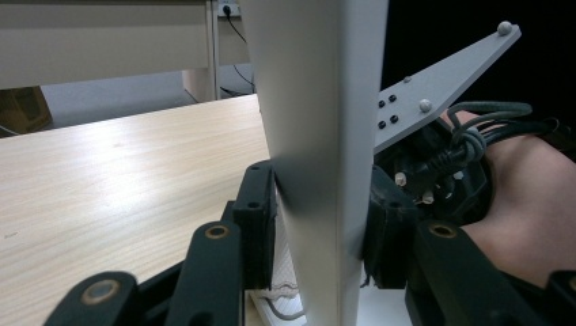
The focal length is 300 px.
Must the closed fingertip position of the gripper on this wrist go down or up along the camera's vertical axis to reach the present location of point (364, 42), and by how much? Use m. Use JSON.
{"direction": "up", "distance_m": 0.027}

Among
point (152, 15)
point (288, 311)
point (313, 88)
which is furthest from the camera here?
point (152, 15)

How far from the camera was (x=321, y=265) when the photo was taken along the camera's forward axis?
90mm

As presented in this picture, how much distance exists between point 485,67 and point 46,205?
38.9 centimetres

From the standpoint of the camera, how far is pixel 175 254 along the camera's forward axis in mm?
266

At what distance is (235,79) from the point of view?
2358mm

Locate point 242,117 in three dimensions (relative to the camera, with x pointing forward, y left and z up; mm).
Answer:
(501, 77, 78)

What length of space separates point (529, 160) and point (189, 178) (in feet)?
1.046

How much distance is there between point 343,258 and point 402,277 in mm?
16

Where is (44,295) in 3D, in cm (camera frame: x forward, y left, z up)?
(22.7, 18.9, -10.2)

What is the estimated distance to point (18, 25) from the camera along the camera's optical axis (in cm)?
117.3

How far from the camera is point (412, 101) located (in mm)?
156

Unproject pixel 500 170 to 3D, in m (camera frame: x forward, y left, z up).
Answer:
(0.160, -0.116, -0.004)

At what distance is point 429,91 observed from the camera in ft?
0.494

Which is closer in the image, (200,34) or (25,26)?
(25,26)

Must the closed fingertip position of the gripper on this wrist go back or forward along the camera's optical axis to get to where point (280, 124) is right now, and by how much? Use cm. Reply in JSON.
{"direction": "back", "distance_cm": 3.0}

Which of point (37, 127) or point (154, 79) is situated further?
point (154, 79)

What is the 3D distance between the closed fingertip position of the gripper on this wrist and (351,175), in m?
0.050

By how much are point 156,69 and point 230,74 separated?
911 millimetres

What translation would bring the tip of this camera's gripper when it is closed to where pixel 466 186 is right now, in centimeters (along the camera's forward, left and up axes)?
(4.7, -8.8, -0.5)

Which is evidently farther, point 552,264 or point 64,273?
point 64,273

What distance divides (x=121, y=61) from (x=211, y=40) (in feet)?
1.524

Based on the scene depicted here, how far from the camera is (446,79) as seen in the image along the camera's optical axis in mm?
148

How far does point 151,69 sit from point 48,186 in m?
1.383

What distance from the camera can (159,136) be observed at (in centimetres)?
43.0

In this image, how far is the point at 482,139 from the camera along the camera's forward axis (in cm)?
13.7

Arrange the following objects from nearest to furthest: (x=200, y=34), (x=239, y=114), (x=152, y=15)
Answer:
(x=239, y=114)
(x=152, y=15)
(x=200, y=34)
